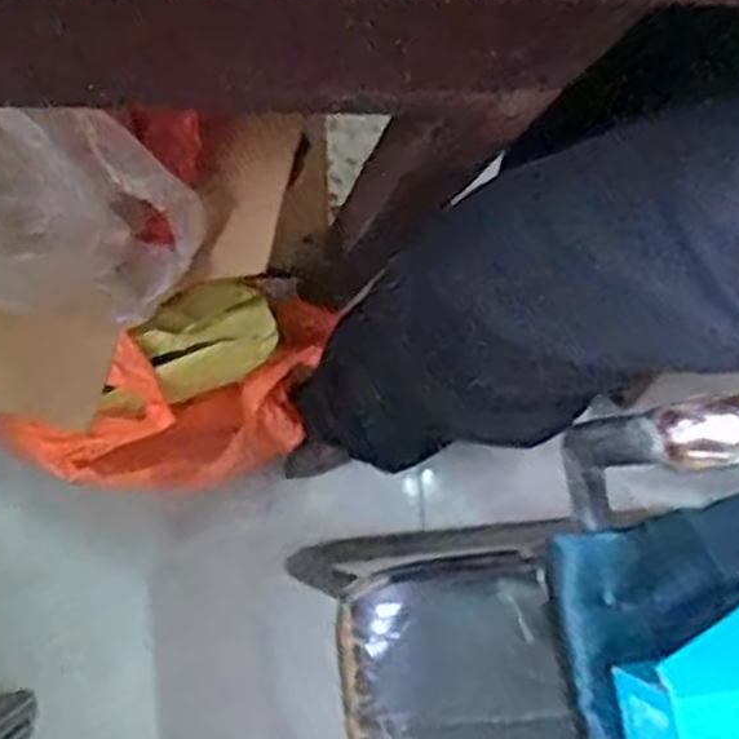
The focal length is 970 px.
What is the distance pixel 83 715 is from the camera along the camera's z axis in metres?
1.095

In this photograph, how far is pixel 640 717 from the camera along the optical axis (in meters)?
0.665

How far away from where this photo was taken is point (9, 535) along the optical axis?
1.101m

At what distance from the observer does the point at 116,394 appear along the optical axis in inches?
31.97

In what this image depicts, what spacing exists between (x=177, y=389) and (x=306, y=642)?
42.3 centimetres

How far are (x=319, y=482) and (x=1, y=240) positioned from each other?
1.990 ft

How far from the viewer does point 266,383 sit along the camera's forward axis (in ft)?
3.123

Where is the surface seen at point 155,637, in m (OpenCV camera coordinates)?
(-0.246, 0.296, 1.125)

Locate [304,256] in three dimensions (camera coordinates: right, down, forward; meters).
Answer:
(-0.064, -0.108, 0.911)

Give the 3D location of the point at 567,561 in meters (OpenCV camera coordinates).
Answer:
(0.123, 0.120, 0.703)

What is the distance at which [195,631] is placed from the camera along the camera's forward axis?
113.6 cm

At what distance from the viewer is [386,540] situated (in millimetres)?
1126

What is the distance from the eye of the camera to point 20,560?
1099 mm

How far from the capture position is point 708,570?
714 mm
